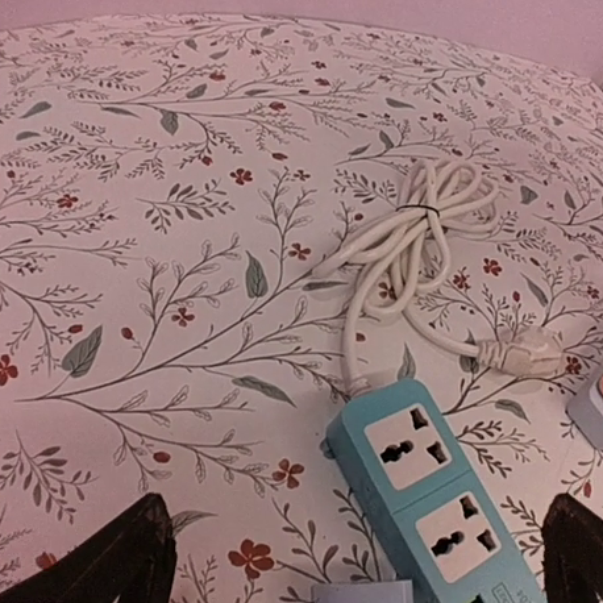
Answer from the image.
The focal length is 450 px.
Q: A person stands in front of the camera, facing it. Which of their hands, left or right, is nearer to the teal power strip?
A: left
Q: Is the strip of image to the left of the teal power strip wider than the strip to its right?
A: yes
